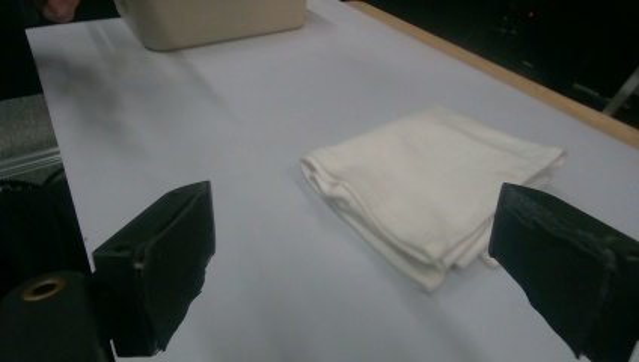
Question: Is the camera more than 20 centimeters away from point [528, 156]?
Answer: yes

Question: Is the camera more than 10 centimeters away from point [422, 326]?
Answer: yes

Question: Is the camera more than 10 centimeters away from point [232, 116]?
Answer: yes

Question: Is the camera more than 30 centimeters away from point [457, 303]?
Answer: no

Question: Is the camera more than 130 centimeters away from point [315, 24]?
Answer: no

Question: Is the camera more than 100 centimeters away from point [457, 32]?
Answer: yes

